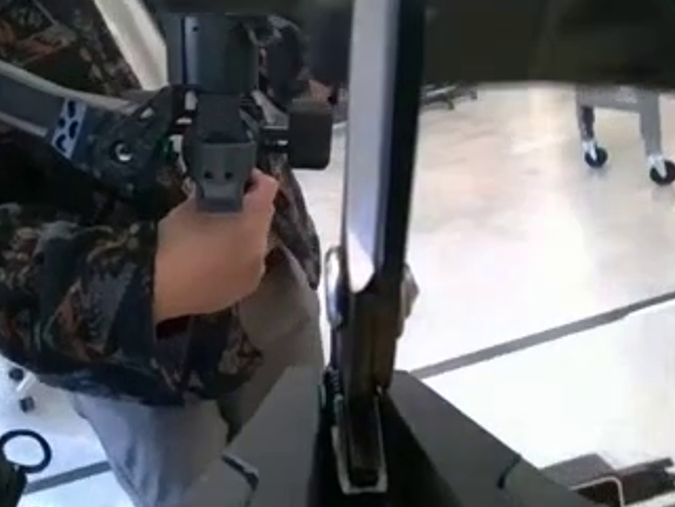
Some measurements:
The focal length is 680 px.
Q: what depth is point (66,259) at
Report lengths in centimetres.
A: 50.1cm.
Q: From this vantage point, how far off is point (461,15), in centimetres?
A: 9.2cm.
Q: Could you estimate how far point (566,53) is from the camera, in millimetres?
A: 109mm.
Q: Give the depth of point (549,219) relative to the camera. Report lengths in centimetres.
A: 335.5cm.
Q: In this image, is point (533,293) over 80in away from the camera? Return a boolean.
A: True
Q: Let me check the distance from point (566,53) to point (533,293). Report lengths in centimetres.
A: 268.5cm.
